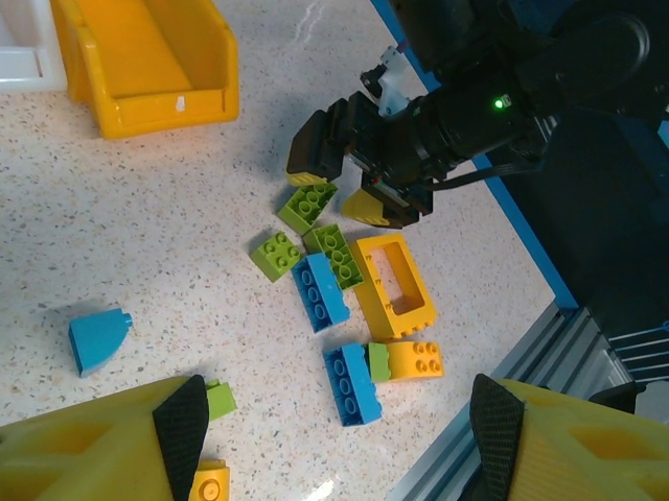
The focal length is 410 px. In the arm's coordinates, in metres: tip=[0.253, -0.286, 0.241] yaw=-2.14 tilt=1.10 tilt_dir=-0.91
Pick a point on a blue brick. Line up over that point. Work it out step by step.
Blue brick: at (350, 384)
Going straight down, the gripper lands at: (145, 448)
Gap right in the image ≈ 0.141 m
Gap up in the image ≈ 0.054 m
Image right, in the arm's axes = (cos(yaw), sin(yaw)) = (cos(-2.14), sin(-2.14)) = (-0.539, -0.842)
Image up, in the arm's axes = (-sin(yaw), cos(yaw)) = (0.842, -0.539)
Move = gap right * image right + gap up * image up = 0.141 * (-0.539, -0.842) + 0.054 * (0.842, -0.539) = (-0.031, -0.148) m
Target = tip + move = (0.253, -0.286) + (-0.031, -0.148) = (0.222, -0.434) m
Distance to move = sqrt((-0.031)^2 + (-0.148)^2) = 0.151 m
Lined up to begin with (within 0.02 m)? 0.151 >= 0.02, so no
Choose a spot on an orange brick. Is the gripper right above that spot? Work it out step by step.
Orange brick: at (416, 360)
Going straight down, the gripper lands at: (145, 448)
Gap right in the image ≈ 0.202 m
Gap up in the image ≈ 0.079 m
Image right, in the arm's axes = (cos(yaw), sin(yaw)) = (cos(-2.14), sin(-2.14)) = (-0.539, -0.842)
Image up, in the arm's axes = (-sin(yaw), cos(yaw)) = (0.842, -0.539)
Move = gap right * image right + gap up * image up = 0.202 * (-0.539, -0.842) + 0.079 * (0.842, -0.539) = (-0.042, -0.213) m
Target = tip + move = (0.253, -0.286) + (-0.042, -0.213) = (0.211, -0.499) m
Distance to move = sqrt((-0.042)^2 + (-0.213)^2) = 0.217 m
Lined up (within 0.02 m)? 0.217 >= 0.02, so no
